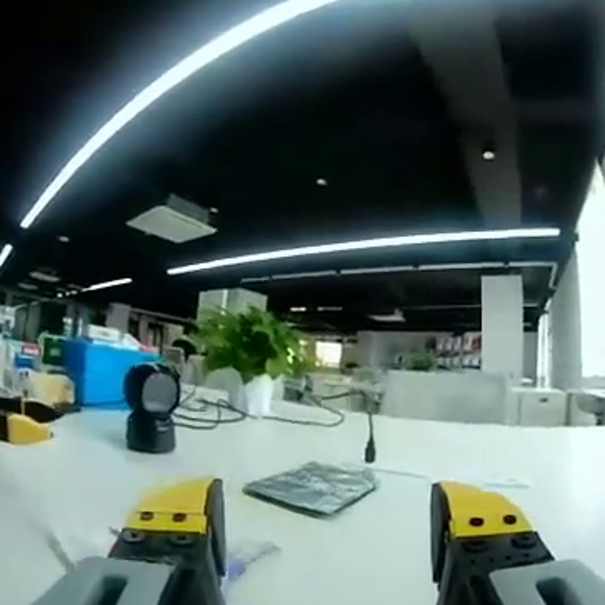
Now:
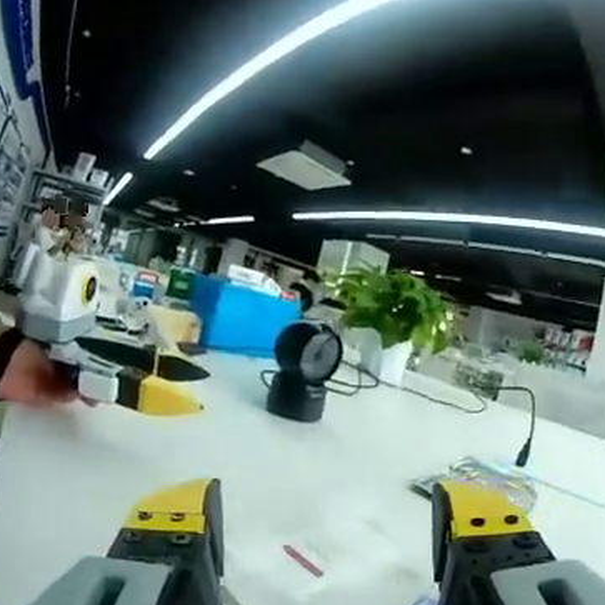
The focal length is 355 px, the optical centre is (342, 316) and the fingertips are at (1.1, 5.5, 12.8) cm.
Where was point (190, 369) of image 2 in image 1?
[51, 412]
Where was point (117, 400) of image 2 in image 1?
out of view
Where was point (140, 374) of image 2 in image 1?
[9, 413]
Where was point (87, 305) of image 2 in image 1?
out of view
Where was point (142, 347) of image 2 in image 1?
[12, 398]
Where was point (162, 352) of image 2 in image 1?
[27, 400]
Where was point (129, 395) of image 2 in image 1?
[0, 430]
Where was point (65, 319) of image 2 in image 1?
out of view
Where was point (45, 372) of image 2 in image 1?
out of view
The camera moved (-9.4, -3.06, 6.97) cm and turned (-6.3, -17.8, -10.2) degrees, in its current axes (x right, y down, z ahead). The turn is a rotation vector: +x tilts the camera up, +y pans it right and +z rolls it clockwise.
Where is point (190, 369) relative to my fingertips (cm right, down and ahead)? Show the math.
In image 1: (51, 412)
Lens distortion: too large to triangulate
Estimated depth ≈ 30.6 cm
Right of the camera ≈ -14.1 cm
Down from the camera ≈ 4.9 cm
From the fingertips = (right, down, depth) − fingertips = (-14.1, 4.9, 30.6) − (1.1, 5.5, 12.8) = (-15.2, -0.6, 17.8) cm
Between the fingers? no
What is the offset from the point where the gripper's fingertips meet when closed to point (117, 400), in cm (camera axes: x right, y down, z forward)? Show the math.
In image 1: out of view, so can't triangulate
Estimated depth ≈ 22.0 cm
Right of the camera ≈ -16.8 cm
Down from the camera ≈ 6.3 cm
From the fingertips = (right, down, depth) − fingertips = (-16.8, 6.3, 22.0) − (1.1, 5.5, 12.8) = (-17.9, 0.8, 9.2) cm
Between the fingers? no
